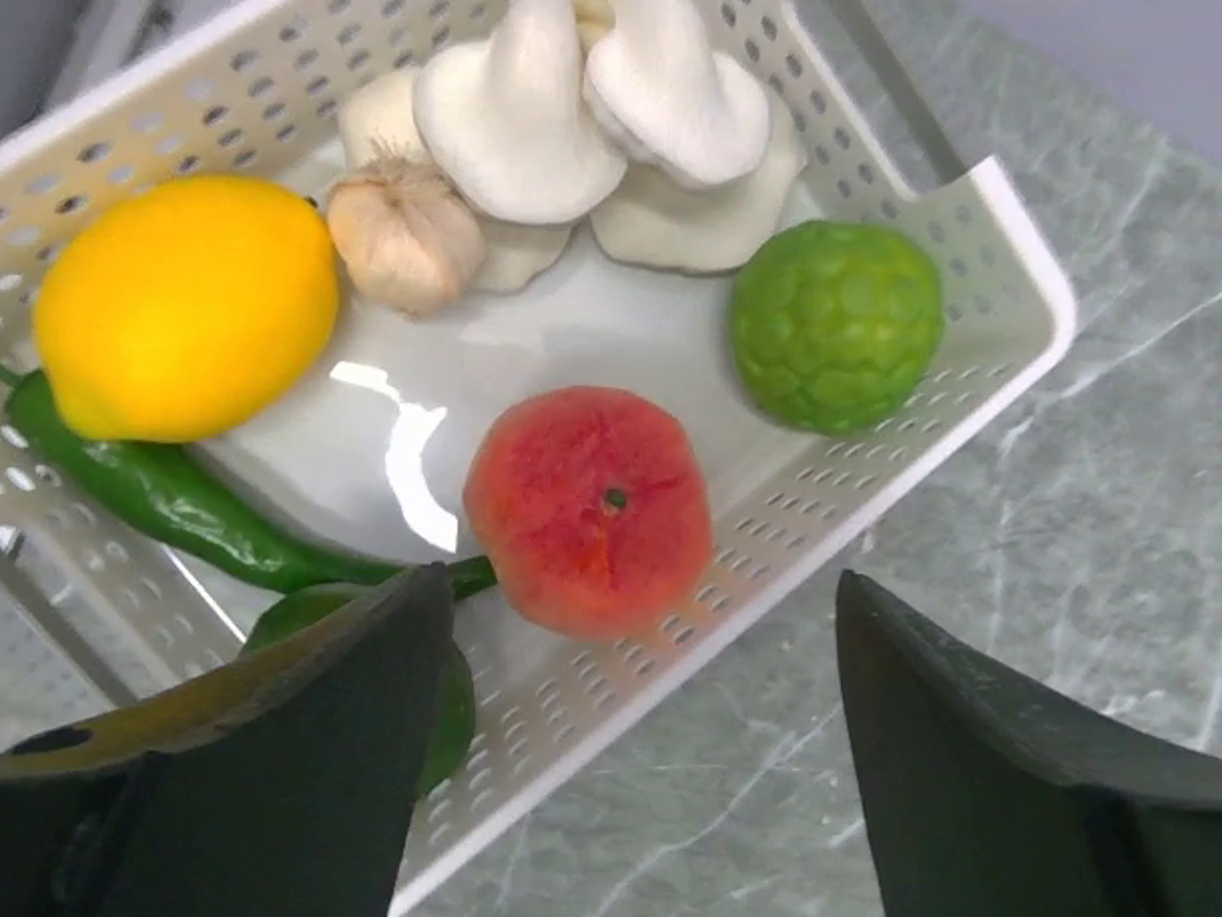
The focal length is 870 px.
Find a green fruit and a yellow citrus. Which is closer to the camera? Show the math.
Green fruit: pixel (835, 328), depth ≈ 26.9 cm
Yellow citrus: pixel (187, 306), depth ≈ 23.0 cm
Comparison: 23.0 < 26.9
Closer: yellow citrus
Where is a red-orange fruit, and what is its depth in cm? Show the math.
Pixel: (588, 512)
Endpoints: (547, 394), (635, 635)
Size in the image = √((635 - 547)² + (635 - 394)²) = 257 px
Real size ≈ 7.5 cm
Distance = focal length × real size / size in the image = 870 × 7.5 / 257 = 25.4 cm
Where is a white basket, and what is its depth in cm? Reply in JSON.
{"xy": [1016, 301], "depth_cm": 28.0}
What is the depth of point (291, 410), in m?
0.295
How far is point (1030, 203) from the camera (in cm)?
36.4
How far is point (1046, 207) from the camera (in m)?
0.366
